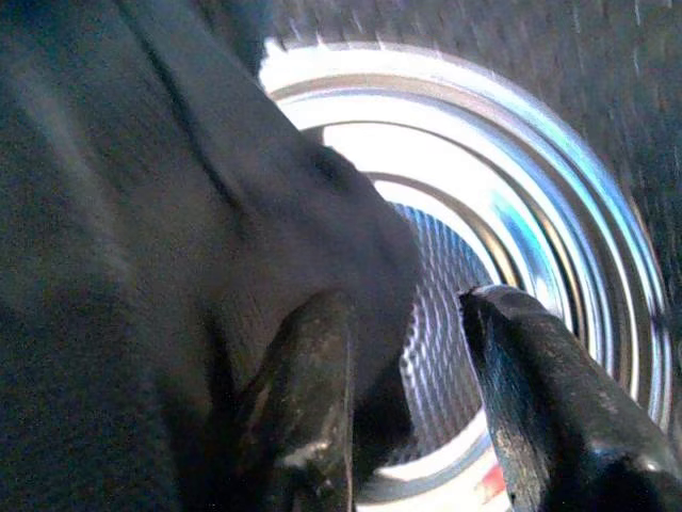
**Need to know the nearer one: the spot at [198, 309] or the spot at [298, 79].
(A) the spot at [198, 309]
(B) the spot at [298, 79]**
(A) the spot at [198, 309]

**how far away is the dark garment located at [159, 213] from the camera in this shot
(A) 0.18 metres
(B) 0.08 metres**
(B) 0.08 metres

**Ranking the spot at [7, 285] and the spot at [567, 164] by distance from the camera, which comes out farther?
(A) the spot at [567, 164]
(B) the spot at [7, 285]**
(A) the spot at [567, 164]

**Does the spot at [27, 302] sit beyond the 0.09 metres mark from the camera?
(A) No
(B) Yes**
(A) No

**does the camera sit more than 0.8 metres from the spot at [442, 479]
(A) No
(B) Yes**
(A) No

